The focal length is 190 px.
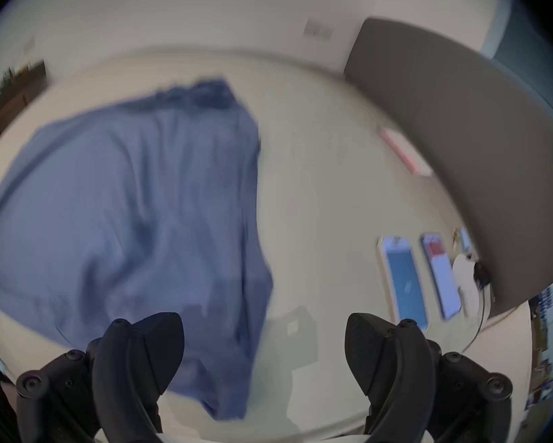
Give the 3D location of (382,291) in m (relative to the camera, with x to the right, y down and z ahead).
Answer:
(0.147, 0.095, 0.230)

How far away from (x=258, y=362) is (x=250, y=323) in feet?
0.135

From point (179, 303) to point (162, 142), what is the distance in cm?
27.1

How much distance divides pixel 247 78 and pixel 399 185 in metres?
0.576

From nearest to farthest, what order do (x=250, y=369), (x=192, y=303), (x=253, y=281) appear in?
1. (x=250, y=369)
2. (x=192, y=303)
3. (x=253, y=281)

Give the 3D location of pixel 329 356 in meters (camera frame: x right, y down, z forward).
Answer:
(0.059, 0.144, 0.170)

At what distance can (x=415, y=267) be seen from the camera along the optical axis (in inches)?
10.38

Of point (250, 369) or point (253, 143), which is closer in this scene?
point (250, 369)

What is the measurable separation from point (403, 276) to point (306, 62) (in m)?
1.345

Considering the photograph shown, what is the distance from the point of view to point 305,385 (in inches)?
5.84

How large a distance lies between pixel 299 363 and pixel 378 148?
0.537 meters

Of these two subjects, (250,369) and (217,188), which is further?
(217,188)

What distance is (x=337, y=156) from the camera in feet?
1.232

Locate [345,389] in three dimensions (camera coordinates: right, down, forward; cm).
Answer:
(8.1, 18.4, 15.1)

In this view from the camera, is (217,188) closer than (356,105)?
Yes

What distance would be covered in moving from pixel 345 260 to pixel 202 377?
215 millimetres

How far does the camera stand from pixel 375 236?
28.2cm

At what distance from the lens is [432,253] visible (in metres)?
0.294

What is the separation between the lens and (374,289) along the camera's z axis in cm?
22.9

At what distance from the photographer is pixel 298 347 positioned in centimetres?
17.0

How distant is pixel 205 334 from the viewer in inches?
6.04

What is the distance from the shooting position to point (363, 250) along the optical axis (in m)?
0.260

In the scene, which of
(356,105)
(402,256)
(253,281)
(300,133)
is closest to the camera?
(253,281)
